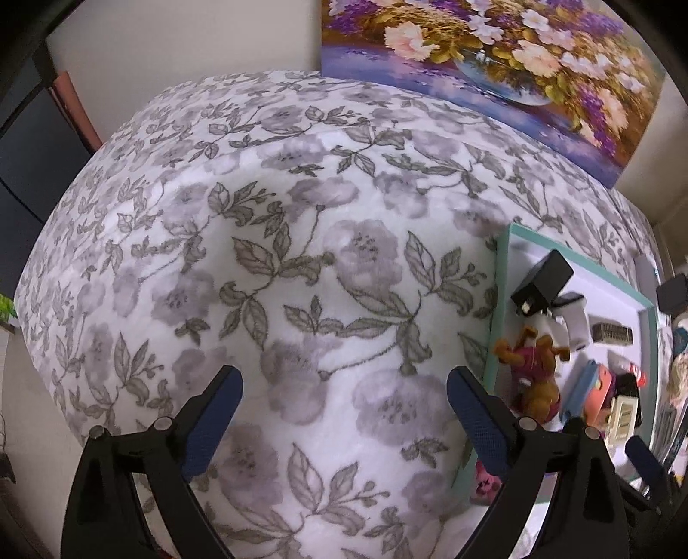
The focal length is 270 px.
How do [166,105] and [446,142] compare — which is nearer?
[446,142]

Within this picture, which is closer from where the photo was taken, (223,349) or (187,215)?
(223,349)

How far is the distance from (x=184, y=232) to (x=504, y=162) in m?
0.385

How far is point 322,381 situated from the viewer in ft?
0.603

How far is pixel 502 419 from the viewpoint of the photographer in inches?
2.70

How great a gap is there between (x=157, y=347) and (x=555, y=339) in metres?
0.336

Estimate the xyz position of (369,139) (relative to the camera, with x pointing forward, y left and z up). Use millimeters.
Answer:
(269, -31, 182)

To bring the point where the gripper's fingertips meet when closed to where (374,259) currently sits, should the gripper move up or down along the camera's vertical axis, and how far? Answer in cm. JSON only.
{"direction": "up", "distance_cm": 6.5}

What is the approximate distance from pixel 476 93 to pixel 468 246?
12.03 inches

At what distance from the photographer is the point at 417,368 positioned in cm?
18.6

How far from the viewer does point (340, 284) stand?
0.692ft

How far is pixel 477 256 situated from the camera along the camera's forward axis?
0.716 feet

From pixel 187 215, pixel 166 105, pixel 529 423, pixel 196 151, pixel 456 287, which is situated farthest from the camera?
pixel 166 105

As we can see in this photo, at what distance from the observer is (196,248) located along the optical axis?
0.744ft

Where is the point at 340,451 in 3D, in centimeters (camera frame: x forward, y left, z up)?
(16.4, 0.1, -11.1)

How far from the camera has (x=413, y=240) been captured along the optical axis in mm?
224

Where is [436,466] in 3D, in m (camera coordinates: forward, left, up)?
(0.157, -0.070, -0.127)

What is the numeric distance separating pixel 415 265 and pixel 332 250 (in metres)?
0.071

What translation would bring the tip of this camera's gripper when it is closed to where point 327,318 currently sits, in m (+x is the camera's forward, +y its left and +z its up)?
(0.071, 0.012, 0.017)

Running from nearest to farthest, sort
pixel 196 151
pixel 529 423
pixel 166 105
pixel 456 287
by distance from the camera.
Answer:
1. pixel 529 423
2. pixel 456 287
3. pixel 196 151
4. pixel 166 105

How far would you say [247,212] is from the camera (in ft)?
0.790

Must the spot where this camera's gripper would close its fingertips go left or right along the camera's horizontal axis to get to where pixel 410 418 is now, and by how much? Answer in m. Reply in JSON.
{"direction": "right", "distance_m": 0.049}

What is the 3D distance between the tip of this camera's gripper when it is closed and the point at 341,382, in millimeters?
60

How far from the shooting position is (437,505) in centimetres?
14.4

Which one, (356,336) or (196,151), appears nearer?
(356,336)

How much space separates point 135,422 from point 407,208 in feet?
1.081

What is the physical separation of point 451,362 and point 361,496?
0.122 meters
